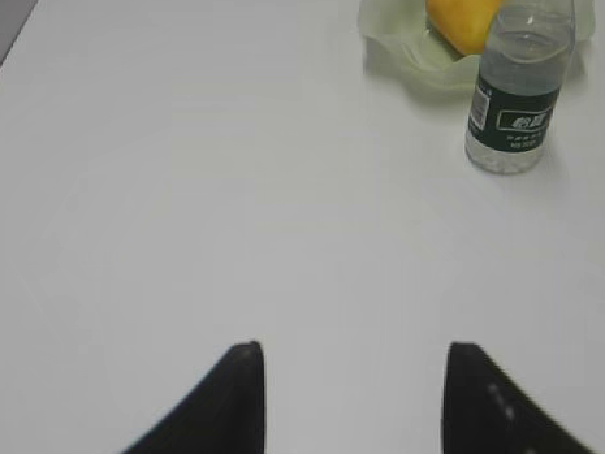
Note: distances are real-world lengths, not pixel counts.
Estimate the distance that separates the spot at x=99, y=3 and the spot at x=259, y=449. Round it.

~26 inches.

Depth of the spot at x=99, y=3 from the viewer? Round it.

~26 inches.

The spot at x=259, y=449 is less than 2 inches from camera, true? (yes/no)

No.

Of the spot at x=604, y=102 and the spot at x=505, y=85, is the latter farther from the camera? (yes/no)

No.

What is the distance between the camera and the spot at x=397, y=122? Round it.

~21 inches.

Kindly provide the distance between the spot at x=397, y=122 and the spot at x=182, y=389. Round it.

~11 inches.

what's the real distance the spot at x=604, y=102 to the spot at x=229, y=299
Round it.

~14 inches.

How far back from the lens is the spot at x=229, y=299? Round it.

~17 inches.

